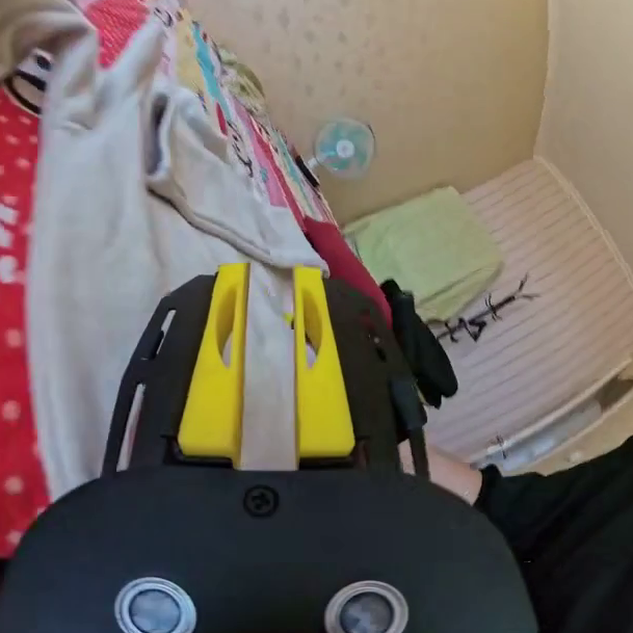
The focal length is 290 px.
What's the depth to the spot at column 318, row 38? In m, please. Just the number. 1.40
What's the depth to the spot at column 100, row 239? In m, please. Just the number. 0.18
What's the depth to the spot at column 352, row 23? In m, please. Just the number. 1.34
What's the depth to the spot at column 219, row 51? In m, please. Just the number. 1.20
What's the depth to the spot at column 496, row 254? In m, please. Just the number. 2.96
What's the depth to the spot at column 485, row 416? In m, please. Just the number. 3.01
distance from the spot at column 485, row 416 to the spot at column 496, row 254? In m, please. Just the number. 1.80
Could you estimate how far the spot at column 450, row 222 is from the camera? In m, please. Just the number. 3.10
